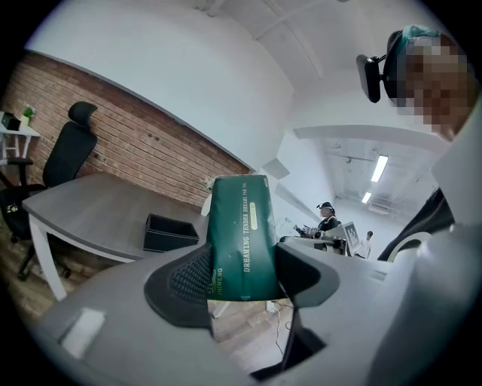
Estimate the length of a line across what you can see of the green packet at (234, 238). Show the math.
Physical size ≈ 5.5 cm
Edges: (207, 238), (275, 238)
Size in pixels = 275 - 207 = 68 px
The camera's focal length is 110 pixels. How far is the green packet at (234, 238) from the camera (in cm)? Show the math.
Distance = focal length · physical size / size in pixels = 110 · 5.5 / 68 = 8.9 cm
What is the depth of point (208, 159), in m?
1.075
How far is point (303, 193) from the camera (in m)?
2.121
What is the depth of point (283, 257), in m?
0.073
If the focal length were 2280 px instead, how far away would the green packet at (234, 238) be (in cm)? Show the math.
Distance = focal length · physical size / size in pixels = 2280 · 5.5 / 68 = 184.4 cm
